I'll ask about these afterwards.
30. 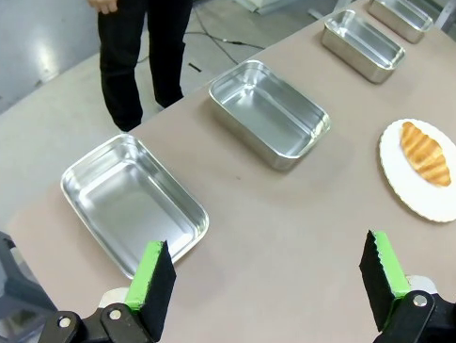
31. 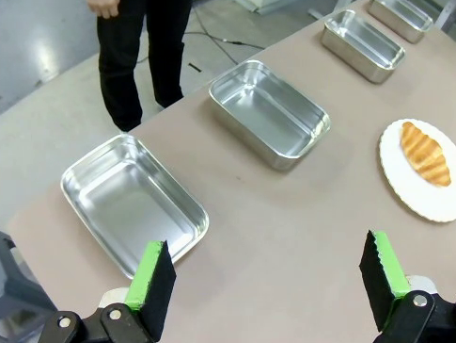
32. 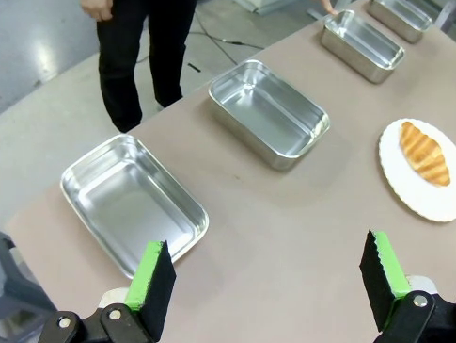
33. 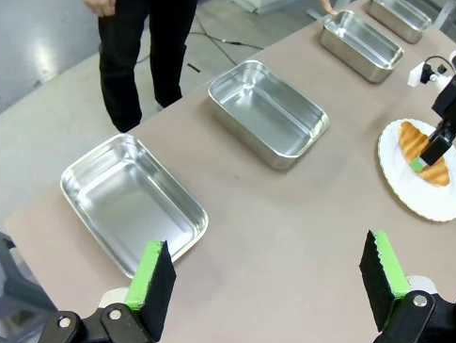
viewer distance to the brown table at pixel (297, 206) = 0.5 m
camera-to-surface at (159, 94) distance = 1.5 m
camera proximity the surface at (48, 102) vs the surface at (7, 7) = the surface at (48, 102)
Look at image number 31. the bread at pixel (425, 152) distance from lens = 0.6 m
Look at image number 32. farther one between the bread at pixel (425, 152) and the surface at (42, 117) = the surface at (42, 117)
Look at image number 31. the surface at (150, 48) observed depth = 1.3 m
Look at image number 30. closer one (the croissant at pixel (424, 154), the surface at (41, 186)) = the croissant at pixel (424, 154)
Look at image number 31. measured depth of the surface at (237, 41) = 2.0 m
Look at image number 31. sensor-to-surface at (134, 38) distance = 1.1 m
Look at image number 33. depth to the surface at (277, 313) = 0.4 m
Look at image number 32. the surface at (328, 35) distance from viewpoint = 0.7 m
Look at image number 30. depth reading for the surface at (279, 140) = 0.6 m
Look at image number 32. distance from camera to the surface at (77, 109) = 1.6 m
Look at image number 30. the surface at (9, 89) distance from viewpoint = 1.6 m
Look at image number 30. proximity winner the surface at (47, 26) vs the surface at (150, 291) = the surface at (150, 291)
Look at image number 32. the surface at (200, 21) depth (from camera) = 2.0 m
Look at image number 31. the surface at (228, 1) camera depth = 2.2 m
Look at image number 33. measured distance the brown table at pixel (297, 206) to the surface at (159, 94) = 1.2 m
